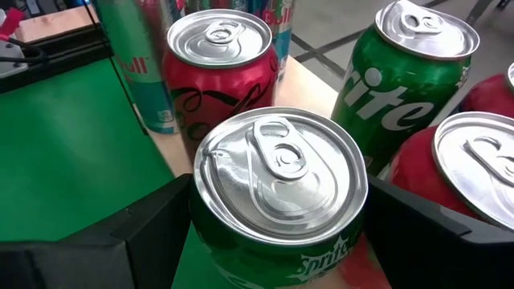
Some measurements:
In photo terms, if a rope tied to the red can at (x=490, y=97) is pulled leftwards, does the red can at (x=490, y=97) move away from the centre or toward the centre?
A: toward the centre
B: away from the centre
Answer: A
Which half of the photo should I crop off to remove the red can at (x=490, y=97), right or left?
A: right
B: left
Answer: A
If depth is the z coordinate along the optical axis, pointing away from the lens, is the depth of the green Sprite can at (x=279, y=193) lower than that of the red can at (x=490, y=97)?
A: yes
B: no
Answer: A
